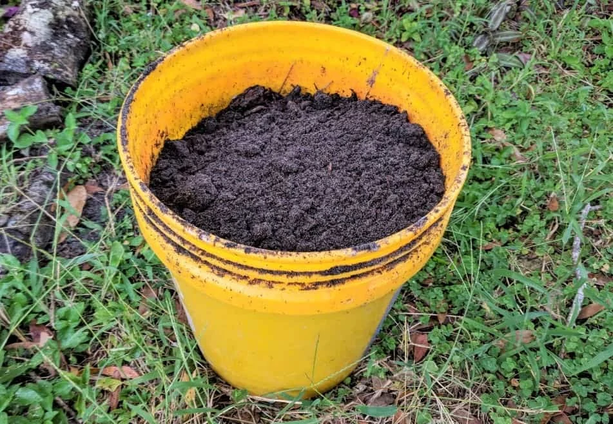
The longest visible dimension of the compost pile in bucket is 30 centimeters.
Between the compost pile in bucket and the fallen leaf at (78, 207), the one closer to the camera is the compost pile in bucket.
